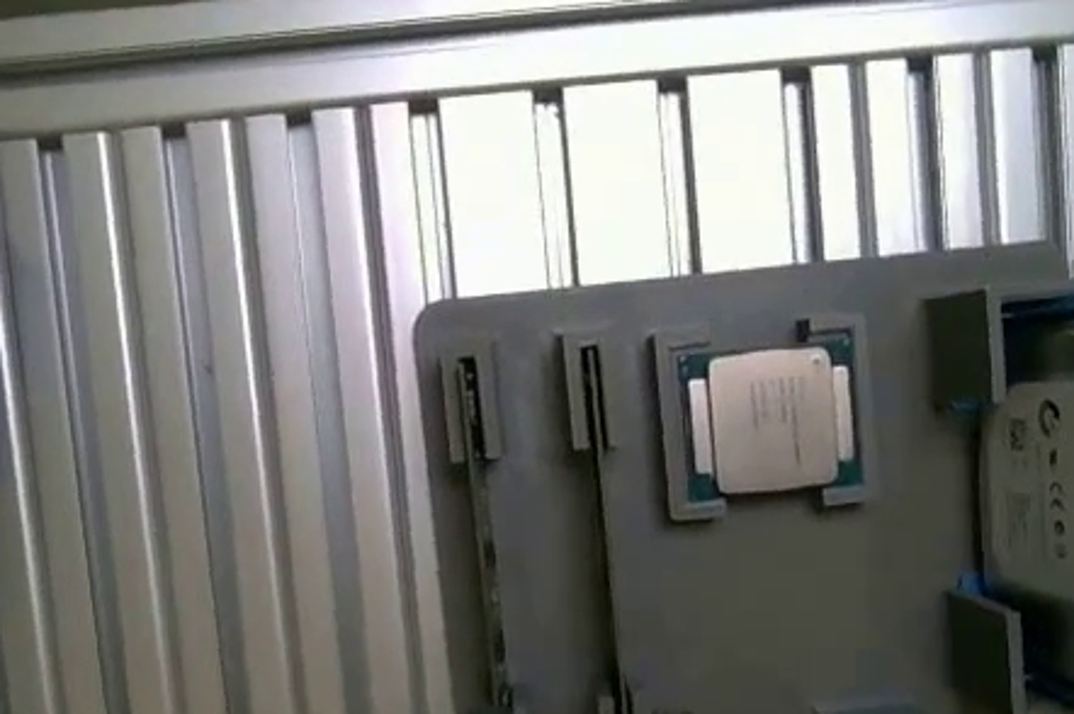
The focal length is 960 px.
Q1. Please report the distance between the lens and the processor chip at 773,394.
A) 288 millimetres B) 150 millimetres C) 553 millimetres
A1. A

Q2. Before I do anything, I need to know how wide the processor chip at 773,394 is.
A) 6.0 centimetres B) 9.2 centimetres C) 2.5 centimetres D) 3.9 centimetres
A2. D

